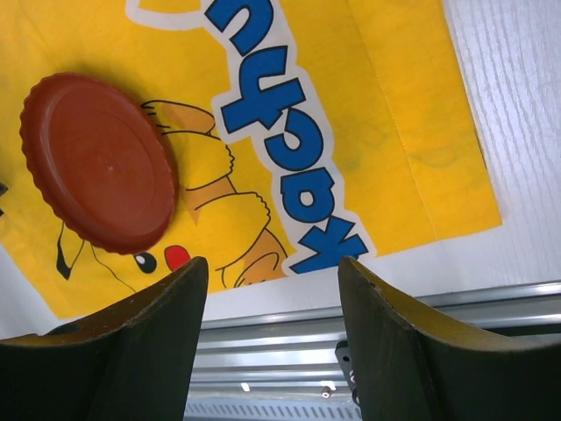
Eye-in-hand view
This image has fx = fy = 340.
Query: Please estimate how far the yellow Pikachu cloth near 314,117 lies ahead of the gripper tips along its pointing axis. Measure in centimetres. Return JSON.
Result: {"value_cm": 13.3}
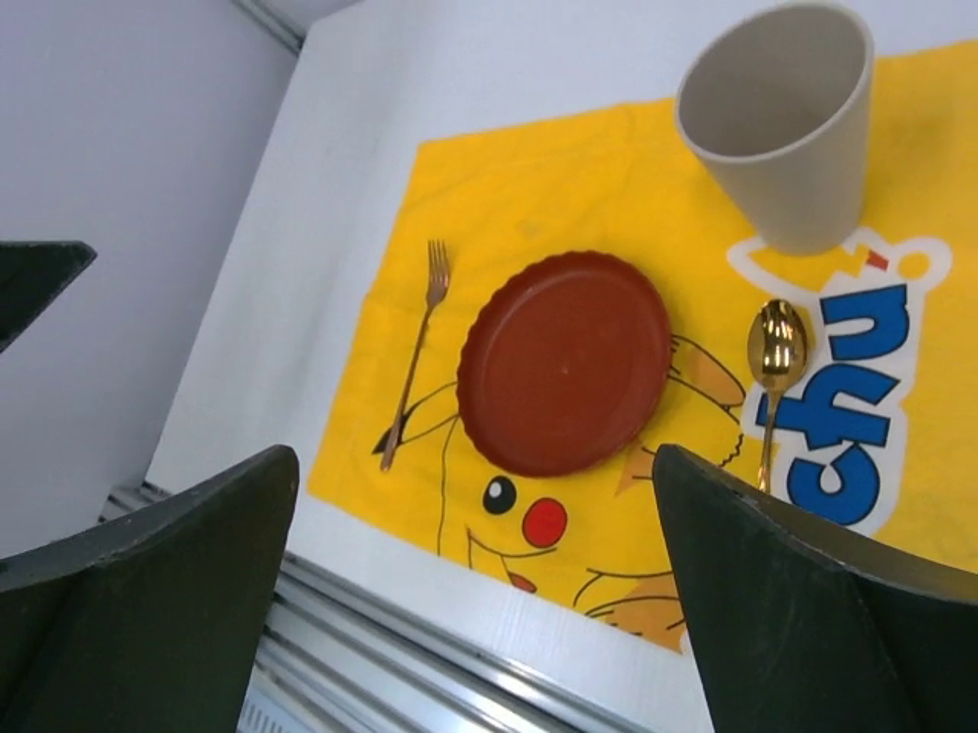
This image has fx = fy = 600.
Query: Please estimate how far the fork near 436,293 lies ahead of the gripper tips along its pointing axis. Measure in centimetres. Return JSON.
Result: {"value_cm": 33.0}
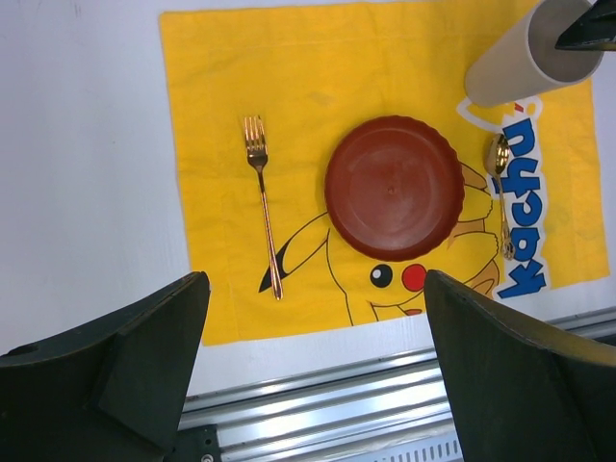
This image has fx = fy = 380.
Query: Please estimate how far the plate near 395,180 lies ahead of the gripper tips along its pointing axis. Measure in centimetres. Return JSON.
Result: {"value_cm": 26.7}
